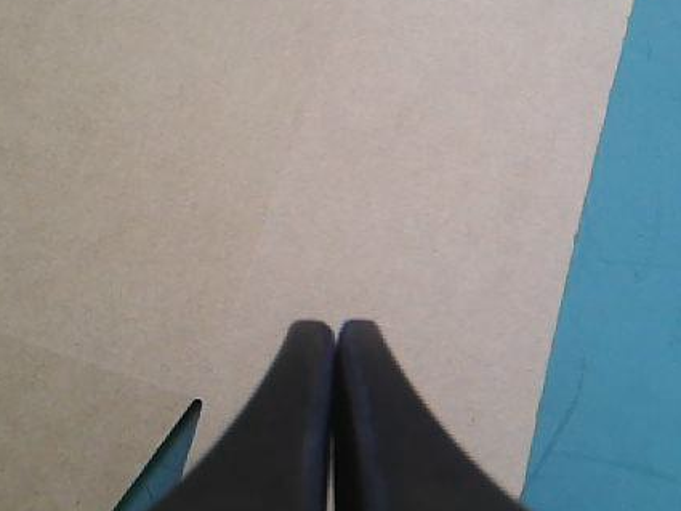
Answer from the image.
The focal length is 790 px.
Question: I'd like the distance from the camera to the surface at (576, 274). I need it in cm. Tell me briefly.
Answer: About 26.6 cm.

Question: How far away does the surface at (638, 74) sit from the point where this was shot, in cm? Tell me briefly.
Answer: It's roughly 28.1 cm from the lens.

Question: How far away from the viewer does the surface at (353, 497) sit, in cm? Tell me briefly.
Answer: I'd say 8.9 cm.

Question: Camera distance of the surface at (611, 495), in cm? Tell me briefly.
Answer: The depth is 25.3 cm.

